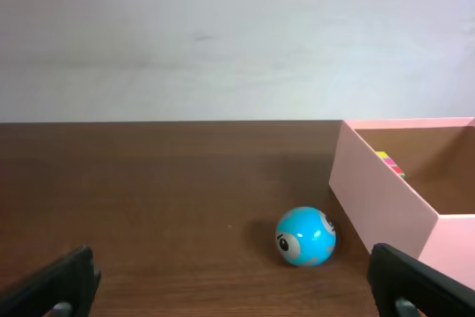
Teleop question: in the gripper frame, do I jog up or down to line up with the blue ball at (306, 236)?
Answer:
down
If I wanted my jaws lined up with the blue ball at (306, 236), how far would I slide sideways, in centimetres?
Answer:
6.6 to the right
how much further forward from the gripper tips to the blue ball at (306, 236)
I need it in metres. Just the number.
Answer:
0.135
